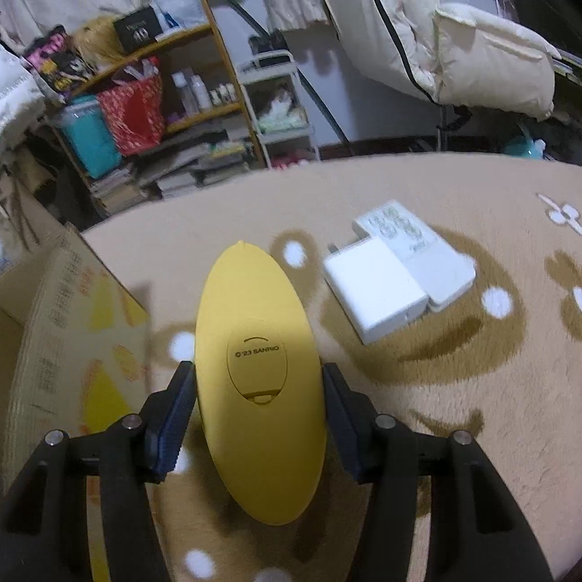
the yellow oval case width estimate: 5.4 cm
